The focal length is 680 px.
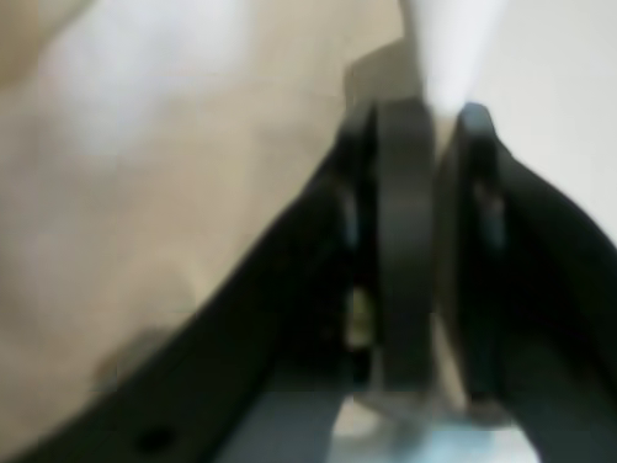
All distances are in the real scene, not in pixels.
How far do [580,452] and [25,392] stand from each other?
155mm

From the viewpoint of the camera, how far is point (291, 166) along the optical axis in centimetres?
19.2

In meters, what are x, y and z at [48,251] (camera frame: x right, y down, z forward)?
(-0.067, 0.005, 0.195)

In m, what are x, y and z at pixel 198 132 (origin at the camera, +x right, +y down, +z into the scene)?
(-0.029, -0.028, 0.196)

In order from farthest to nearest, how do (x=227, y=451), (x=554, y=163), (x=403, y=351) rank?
(x=554, y=163) → (x=403, y=351) → (x=227, y=451)

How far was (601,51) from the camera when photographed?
0.628 feet

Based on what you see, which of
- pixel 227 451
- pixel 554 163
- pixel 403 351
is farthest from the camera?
pixel 554 163

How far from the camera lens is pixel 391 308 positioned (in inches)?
3.66

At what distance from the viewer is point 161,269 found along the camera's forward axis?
0.634ft

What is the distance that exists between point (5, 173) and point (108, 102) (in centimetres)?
3.2

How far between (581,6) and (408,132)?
0.127 meters

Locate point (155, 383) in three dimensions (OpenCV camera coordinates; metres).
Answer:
(-0.014, 0.014, 0.069)

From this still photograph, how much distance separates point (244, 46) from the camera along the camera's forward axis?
19.7 centimetres

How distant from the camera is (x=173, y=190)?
7.68 inches

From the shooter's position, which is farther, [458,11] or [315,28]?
[315,28]

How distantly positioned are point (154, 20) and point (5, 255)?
0.245ft

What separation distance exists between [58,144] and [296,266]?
0.439 ft

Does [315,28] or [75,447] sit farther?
[315,28]

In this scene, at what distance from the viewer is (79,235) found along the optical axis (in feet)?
0.641

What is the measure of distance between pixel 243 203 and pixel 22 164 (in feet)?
0.193

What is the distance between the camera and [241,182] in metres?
0.194

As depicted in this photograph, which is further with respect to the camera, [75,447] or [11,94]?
[11,94]

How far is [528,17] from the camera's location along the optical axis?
0.193 m
